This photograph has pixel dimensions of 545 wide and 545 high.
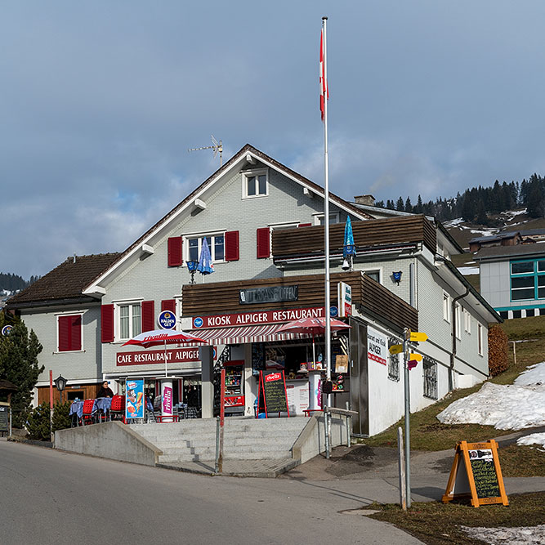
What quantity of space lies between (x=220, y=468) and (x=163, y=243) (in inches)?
734

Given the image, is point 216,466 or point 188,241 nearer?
point 216,466

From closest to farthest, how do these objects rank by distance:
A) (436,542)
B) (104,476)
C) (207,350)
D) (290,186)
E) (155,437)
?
(436,542) < (104,476) < (155,437) < (207,350) < (290,186)

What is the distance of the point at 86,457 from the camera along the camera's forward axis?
73.9 ft

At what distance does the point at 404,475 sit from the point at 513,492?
2120 mm

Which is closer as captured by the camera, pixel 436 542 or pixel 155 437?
pixel 436 542

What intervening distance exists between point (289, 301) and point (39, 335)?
54.4 feet

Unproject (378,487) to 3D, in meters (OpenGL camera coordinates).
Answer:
(1.99, -4.02, -15.89)

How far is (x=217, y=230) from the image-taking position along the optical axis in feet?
115

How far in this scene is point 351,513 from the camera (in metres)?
12.4

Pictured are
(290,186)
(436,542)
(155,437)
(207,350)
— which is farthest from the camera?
(290,186)

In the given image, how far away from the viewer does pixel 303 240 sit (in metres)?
30.0

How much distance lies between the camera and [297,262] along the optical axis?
98.5 feet

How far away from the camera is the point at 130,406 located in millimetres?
23594

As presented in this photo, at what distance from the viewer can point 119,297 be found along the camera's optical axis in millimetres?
36094

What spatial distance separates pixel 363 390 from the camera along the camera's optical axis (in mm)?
23594

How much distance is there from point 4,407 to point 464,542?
975 inches

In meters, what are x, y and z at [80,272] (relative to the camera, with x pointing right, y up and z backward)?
(-8.95, 0.00, -39.56)

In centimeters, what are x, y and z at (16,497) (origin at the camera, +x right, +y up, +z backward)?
(-406, -357, -1348)

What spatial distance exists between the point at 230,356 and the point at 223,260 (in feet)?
25.7

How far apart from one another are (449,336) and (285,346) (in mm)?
10686

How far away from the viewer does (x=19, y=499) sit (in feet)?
43.3

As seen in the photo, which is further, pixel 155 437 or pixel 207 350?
pixel 207 350
